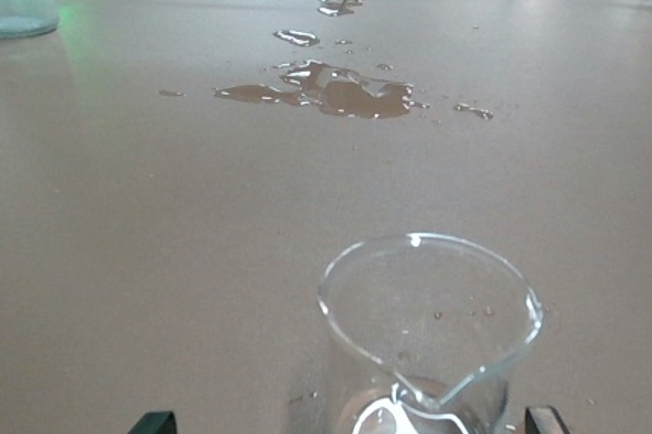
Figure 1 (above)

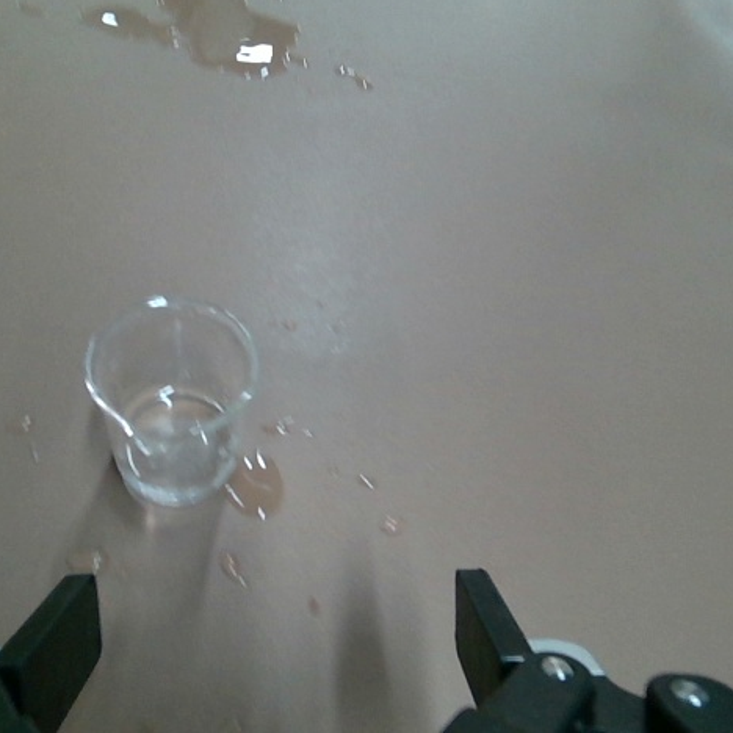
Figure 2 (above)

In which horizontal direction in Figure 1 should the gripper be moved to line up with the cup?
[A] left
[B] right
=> B
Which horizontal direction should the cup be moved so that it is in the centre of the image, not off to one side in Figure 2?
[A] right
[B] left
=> A
